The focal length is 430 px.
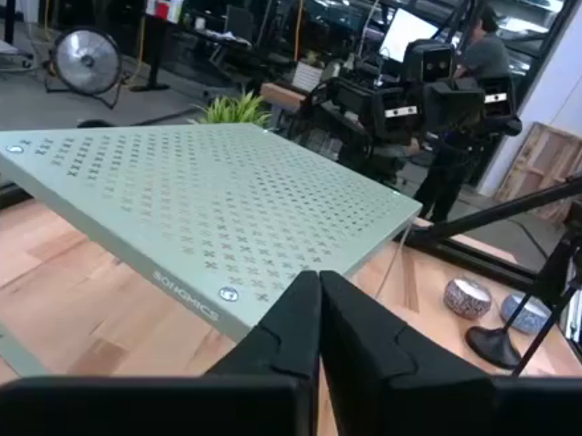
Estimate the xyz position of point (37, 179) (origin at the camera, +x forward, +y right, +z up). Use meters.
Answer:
(0.240, -0.144, 0.022)

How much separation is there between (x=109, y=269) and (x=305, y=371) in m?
0.46

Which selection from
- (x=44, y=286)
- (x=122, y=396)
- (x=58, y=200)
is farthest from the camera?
(x=44, y=286)

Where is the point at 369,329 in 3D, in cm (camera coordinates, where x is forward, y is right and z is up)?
(7.3, 1.3, -1.9)

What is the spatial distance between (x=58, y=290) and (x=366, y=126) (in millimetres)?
463

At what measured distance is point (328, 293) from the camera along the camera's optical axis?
91 mm

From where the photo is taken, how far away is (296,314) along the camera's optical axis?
0.08m

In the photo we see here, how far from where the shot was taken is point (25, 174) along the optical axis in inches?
9.54

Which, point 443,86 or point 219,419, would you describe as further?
point 443,86

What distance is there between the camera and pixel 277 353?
2.54 inches

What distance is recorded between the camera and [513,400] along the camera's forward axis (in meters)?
0.04

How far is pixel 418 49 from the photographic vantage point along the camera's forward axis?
60.1cm

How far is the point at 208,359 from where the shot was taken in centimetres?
39.1

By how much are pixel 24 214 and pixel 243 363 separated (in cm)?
55.4

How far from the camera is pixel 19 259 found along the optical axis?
437mm

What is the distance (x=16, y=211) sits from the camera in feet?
1.68

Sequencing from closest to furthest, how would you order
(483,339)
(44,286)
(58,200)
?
(58,200), (44,286), (483,339)

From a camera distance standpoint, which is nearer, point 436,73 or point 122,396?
point 122,396

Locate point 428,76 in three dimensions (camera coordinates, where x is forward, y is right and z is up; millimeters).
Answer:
(606, 193, 199)

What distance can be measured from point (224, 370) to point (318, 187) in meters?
0.33

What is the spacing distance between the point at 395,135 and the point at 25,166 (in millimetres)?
485

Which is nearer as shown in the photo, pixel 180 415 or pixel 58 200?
pixel 180 415
